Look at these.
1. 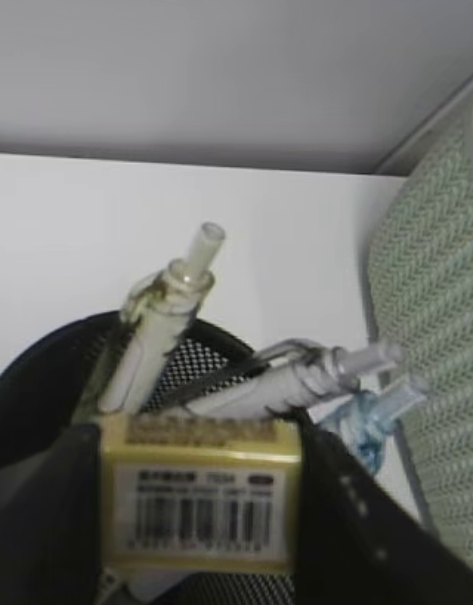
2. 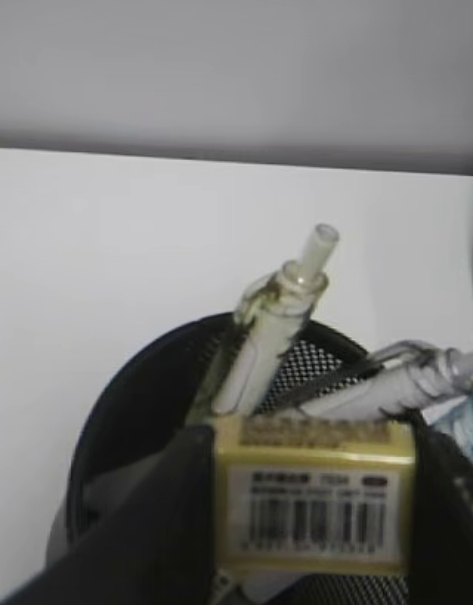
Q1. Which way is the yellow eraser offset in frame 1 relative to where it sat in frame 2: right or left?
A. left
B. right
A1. A. left

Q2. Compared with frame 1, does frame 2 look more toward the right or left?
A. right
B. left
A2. B. left

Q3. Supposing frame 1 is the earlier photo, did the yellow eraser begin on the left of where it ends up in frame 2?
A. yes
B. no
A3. A. yes

